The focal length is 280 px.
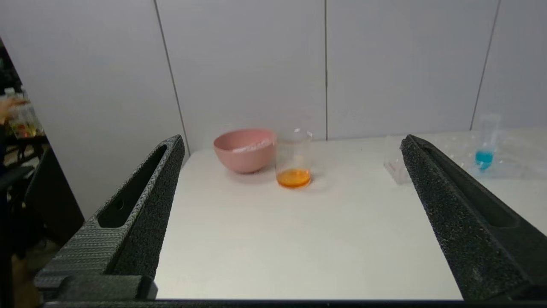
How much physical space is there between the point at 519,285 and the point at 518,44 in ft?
2.85

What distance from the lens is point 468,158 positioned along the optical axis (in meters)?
0.59

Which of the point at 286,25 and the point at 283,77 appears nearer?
the point at 286,25

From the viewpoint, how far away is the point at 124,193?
0.282ft

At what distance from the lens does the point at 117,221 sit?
0.260ft

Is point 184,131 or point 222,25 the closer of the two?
point 222,25

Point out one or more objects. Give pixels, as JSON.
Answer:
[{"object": "beaker", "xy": [293, 160]}]

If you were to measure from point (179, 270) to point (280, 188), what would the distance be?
0.25m

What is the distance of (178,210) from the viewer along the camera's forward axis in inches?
21.27

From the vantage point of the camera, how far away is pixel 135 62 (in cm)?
70.1

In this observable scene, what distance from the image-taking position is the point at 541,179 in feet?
1.66

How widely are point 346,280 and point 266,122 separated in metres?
0.50

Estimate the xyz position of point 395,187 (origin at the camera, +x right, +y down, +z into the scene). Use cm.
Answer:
(24.2, 6.8, 53.1)

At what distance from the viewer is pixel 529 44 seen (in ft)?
2.19

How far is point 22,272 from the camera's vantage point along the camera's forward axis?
4.663 ft

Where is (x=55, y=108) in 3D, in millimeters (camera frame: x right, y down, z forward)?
(-598, -120, 759)

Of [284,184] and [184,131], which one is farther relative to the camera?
[184,131]

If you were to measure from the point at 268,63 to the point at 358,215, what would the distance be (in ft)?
1.43
